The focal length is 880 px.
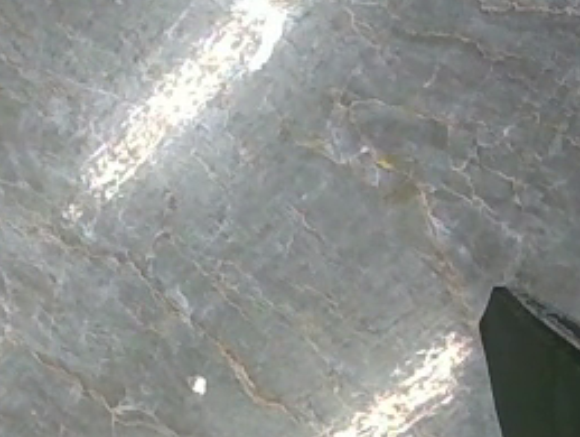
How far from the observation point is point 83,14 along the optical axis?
0.994 feet

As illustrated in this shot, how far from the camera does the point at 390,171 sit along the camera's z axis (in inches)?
11.01

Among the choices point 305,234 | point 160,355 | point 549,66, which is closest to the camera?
point 549,66

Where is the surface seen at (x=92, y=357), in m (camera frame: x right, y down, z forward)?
(-0.072, 0.051, 0.320)

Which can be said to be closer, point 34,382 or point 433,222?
point 433,222

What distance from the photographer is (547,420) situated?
122mm

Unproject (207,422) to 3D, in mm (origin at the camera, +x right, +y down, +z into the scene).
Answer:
(-29, 72, 310)

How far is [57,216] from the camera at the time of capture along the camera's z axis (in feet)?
1.039

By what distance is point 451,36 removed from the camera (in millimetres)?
269

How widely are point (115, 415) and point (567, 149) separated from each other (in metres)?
0.182

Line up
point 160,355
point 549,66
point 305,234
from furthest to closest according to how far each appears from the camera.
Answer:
point 160,355 > point 305,234 > point 549,66

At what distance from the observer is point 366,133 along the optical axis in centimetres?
28.0

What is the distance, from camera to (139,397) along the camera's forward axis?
0.316 meters

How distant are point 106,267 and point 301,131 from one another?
0.288 feet

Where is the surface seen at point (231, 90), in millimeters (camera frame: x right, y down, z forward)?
(-20, -43, 291)

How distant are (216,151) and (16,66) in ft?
0.274

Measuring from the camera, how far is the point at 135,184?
30.6 centimetres

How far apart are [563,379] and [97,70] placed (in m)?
0.227

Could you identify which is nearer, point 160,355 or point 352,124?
point 352,124

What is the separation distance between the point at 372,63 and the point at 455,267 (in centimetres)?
6.9

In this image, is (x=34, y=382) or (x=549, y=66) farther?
(x=34, y=382)

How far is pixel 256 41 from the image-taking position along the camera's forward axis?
287 mm

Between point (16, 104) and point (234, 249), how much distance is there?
0.321 feet
